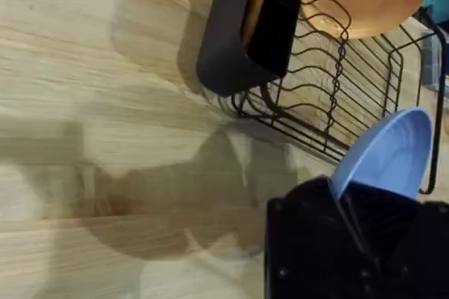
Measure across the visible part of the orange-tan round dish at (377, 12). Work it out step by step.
Actual size ≈ 15.1 cm
Edge pixels: (306, 17), (407, 17)
Size in pixels = 407 - 306 = 101 px
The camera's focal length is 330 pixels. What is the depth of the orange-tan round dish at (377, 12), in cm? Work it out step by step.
Distance from the camera = focal length × actual size / size in pixels = 330 × 15.1 / 101 = 49.3 cm
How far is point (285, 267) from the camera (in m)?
0.124
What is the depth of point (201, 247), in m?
0.375
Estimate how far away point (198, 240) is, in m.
0.373
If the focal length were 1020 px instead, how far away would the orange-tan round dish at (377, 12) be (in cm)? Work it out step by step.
Distance from the camera = focal length × actual size / size in pixels = 1020 × 15.1 / 101 = 152.5 cm
